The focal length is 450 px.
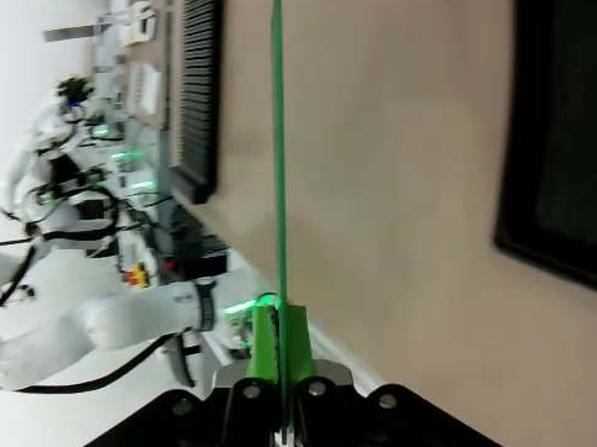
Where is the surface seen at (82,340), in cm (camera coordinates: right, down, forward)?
(-45.1, 25.0, 83.5)

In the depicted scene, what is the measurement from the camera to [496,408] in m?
0.307

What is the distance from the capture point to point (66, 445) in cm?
277.9

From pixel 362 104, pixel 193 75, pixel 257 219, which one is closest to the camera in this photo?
pixel 362 104

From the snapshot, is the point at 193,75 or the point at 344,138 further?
the point at 193,75

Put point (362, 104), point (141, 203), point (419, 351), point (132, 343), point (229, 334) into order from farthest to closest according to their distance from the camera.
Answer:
1. point (141, 203)
2. point (229, 334)
3. point (132, 343)
4. point (362, 104)
5. point (419, 351)

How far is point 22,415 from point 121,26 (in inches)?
123.63

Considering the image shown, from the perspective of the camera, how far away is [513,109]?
23.9 centimetres

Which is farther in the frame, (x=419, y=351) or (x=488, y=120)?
(x=419, y=351)

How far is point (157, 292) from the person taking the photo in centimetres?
93.5

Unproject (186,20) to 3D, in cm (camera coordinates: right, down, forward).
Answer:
(-22.1, -40.7, 80.3)

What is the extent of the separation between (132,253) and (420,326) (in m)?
2.360

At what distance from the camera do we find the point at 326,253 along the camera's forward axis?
0.504m

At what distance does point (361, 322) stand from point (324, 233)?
0.359 ft

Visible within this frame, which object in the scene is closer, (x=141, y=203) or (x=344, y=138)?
(x=344, y=138)

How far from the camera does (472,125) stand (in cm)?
30.8

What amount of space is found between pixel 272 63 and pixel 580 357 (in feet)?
1.607

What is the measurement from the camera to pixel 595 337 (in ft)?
0.766

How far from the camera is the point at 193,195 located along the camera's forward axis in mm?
764

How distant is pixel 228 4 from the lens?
666mm

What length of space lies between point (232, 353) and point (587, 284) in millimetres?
1029

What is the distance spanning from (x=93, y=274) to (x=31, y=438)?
2.294m

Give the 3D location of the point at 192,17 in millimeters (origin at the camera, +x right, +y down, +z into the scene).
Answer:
(-198, -391, 763)
